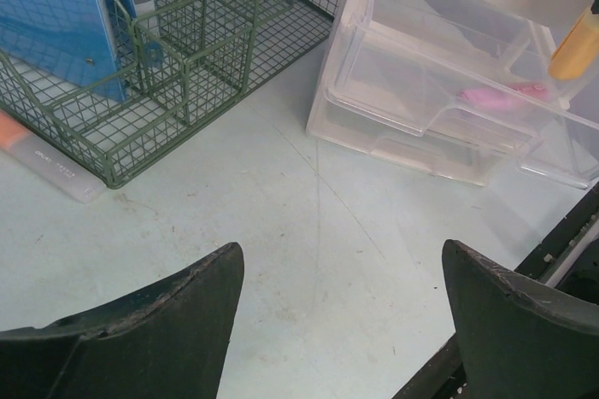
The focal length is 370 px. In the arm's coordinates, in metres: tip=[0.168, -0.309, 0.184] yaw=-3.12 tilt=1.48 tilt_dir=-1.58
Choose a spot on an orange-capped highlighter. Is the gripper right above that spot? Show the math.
Orange-capped highlighter: pixel (2, 130)
Going straight down, the gripper lands at: (272, 349)
Error right in the image ≈ -0.237 m
Error up in the image ≈ 0.147 m
Image right, in the arm's axes = (cos(yaw), sin(yaw)) = (cos(-3.12), sin(-3.12)) = (-1.000, -0.022)
Image up, in the arm's axes = (-sin(yaw), cos(yaw)) = (0.022, -1.000)
Move = error right * image right + error up * image up = -0.237 * (-1.000, -0.022) + 0.147 * (0.022, -1.000) = (0.240, -0.142) m
Goal = tip + move = (0.168, -0.309) + (0.240, -0.142) = (0.408, -0.451) m
Length of the move = sqrt(0.240^2 + (-0.142)^2) = 0.279 m
Lined up (within 0.02 m)? 0.279 >= 0.02, so no
